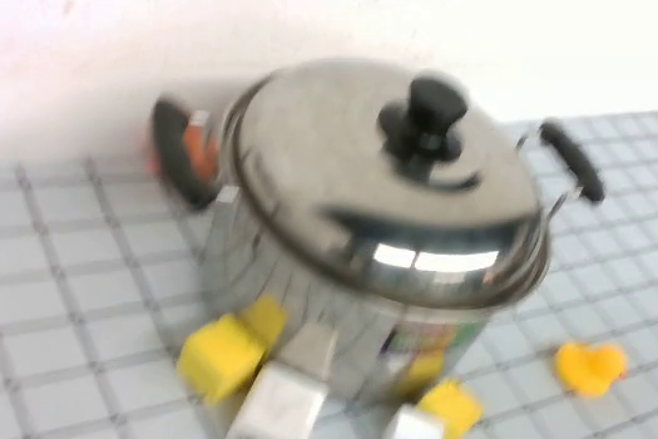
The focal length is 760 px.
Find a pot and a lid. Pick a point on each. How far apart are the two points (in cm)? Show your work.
Pot: pixel (377, 206), depth ≈ 39.3 cm
Lid: pixel (366, 162), depth ≈ 41.5 cm
Offset in the image plane ≈ 2.8 cm
Depth offset = 41.5 − 39.3 = 2.2 cm
Total distance = √(offset in the image plane² + depth offset²) = √(2.8² + 2.2²) = 3.6 cm
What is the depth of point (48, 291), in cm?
45.8
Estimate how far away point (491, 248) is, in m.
0.420
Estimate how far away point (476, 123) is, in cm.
48.5
